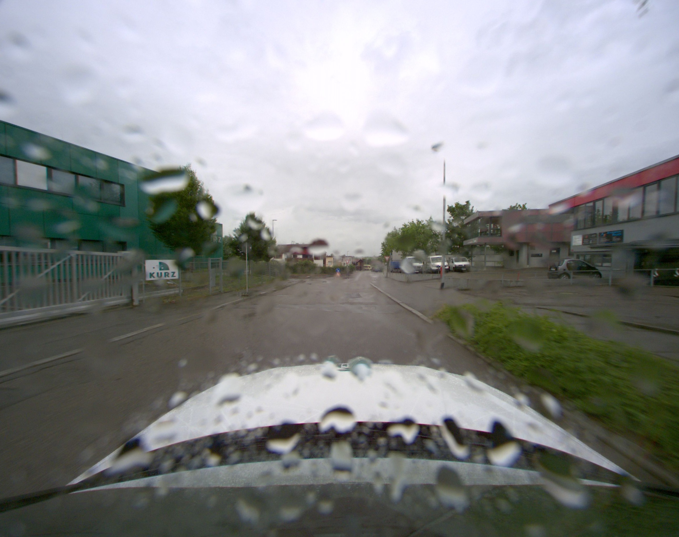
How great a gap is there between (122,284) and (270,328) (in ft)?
25.6

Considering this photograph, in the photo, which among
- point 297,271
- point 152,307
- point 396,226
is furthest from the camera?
point 297,271

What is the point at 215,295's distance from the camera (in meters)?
14.3

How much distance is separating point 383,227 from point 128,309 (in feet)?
111

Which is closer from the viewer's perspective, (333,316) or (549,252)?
(333,316)

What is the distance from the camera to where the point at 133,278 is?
10459mm

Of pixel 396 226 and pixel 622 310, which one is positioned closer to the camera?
pixel 622 310

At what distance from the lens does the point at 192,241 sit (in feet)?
58.8

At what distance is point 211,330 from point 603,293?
14541 mm

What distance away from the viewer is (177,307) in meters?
10.3

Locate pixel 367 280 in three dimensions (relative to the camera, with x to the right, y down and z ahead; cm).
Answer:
(279, 161, 3073)

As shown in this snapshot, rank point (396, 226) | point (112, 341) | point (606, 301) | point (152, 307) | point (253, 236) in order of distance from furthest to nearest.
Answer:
1. point (396, 226)
2. point (253, 236)
3. point (152, 307)
4. point (606, 301)
5. point (112, 341)

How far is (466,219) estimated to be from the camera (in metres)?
36.1

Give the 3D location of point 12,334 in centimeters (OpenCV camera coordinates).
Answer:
(-837, 167, 641)

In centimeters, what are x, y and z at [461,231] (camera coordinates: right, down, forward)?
(1994, -598, 4312)

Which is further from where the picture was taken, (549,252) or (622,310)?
(549,252)

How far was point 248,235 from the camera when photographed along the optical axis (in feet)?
88.9

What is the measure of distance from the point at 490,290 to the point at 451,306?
27.6ft

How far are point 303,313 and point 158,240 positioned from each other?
1829cm

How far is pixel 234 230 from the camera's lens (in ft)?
93.9

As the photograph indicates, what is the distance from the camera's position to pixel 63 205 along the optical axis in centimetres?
1496

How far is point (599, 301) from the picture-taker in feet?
28.0

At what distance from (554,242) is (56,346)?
3807cm
